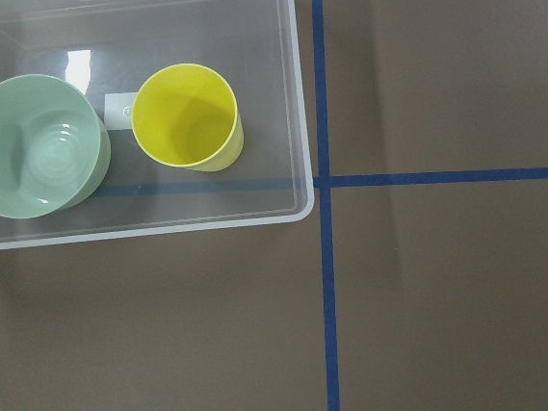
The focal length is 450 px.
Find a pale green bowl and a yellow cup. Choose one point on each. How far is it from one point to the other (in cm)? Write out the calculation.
Pale green bowl: pixel (43, 157), depth ≈ 40.3 cm
Yellow cup: pixel (188, 119), depth ≈ 39.4 cm
Offset across the image ≈ 13.7 cm
Depth offset = 40.3 - 39.4 = 0.9 cm
Straight-line distance = √(offset across the image² + depth offset²) = √(13.7² + 0.9²) = 13.7 cm
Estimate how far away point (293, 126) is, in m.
0.40
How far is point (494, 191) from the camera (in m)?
0.39
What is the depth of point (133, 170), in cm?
40.2
